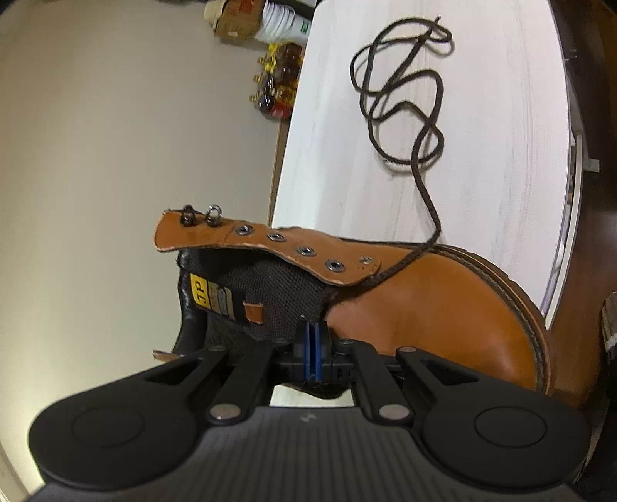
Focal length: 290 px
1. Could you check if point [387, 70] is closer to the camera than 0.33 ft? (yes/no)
no
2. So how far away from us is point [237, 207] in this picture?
~5.5 ft
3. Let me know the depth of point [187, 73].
~4.4 ft
